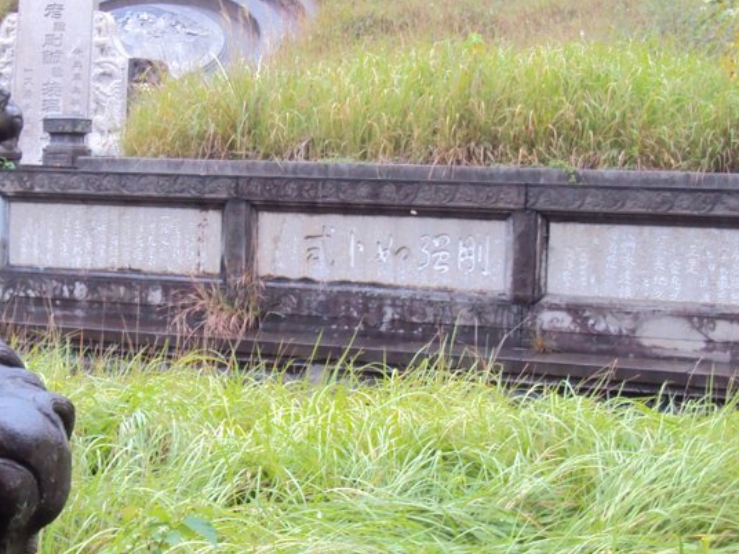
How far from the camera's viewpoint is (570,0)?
18.7m

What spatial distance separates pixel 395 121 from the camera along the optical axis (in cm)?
797

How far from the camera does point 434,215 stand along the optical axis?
7360mm

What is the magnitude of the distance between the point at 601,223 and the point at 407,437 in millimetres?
2559

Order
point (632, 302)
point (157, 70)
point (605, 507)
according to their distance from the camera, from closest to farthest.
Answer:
1. point (605, 507)
2. point (632, 302)
3. point (157, 70)

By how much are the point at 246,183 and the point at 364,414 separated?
9.03 feet

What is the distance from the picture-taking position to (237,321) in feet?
25.0

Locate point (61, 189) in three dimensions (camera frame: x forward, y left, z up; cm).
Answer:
(811, 184, 52)

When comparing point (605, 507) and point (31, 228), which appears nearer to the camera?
point (605, 507)

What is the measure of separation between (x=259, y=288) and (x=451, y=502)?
348cm

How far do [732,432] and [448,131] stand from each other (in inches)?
123

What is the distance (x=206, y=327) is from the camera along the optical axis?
7642 mm

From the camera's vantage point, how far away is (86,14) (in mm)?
15713

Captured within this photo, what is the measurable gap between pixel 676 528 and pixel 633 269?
10.4ft

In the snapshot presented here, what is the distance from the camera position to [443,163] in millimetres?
7760

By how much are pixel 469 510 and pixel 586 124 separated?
3869mm

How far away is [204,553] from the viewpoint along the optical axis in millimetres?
3459

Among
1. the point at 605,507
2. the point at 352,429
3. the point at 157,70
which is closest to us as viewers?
the point at 605,507

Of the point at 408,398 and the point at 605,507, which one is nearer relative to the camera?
the point at 605,507

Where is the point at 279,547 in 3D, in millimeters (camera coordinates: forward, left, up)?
(3638, 241, -722)

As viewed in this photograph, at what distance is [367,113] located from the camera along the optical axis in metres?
8.04

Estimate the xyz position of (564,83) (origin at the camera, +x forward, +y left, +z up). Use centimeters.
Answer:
(798, -111, 110)
